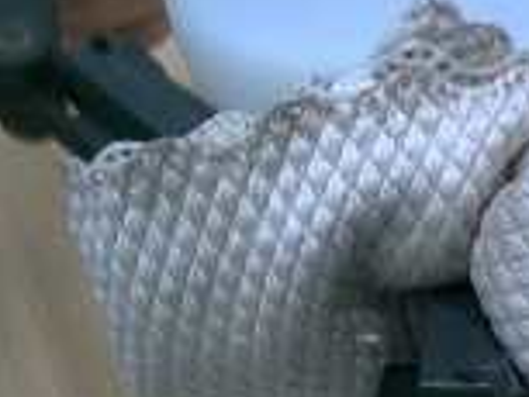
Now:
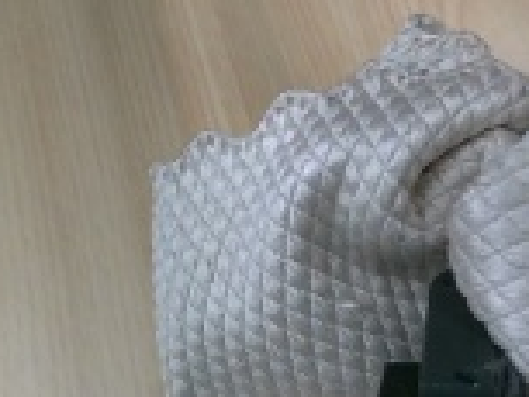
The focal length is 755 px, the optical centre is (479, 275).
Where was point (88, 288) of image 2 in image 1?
out of view
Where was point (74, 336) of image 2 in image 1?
out of view
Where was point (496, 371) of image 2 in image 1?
on the gripper
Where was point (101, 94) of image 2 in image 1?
out of view
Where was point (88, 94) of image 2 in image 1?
out of view
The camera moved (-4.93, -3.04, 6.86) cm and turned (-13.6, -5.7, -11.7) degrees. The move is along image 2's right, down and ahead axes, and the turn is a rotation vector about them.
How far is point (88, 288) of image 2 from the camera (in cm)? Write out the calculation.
Same point in image 1: out of view, so can't triangulate
Depth: about 14.2 cm
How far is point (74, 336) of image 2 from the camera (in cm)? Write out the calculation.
Same point in image 1: out of view, so can't triangulate
Depth: about 13.7 cm
